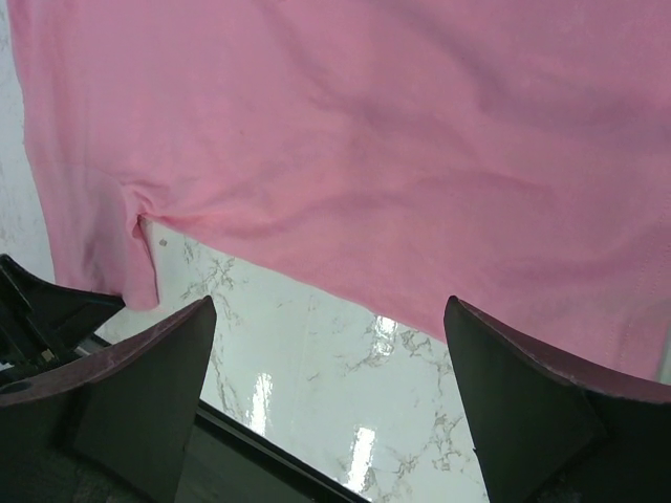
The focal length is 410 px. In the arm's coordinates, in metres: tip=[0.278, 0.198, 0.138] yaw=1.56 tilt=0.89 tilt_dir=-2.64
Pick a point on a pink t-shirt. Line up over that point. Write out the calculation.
Pink t-shirt: at (399, 154)
Where the gripper would land: (432, 264)
Offset right in the image: about -0.022 m
Offset up in the image: about 0.069 m
Image right, in the arm's axes = (cos(yaw), sin(yaw)) = (cos(1.56), sin(1.56)) = (0.011, 1.000)
Image up, in the arm's axes = (-sin(yaw), cos(yaw)) = (-1.000, 0.011)
Move = offset right * image right + offset up * image up = -0.022 * (0.011, 1.000) + 0.069 * (-1.000, 0.011) = (-0.069, -0.021) m
Target = tip + move = (0.278, 0.198) + (-0.069, -0.021) = (0.209, 0.177) m
Length of the move = sqrt((-0.069)^2 + (-0.021)^2) = 0.072 m
Lined up before the move (within 0.02 m)? 0.072 >= 0.02, so no
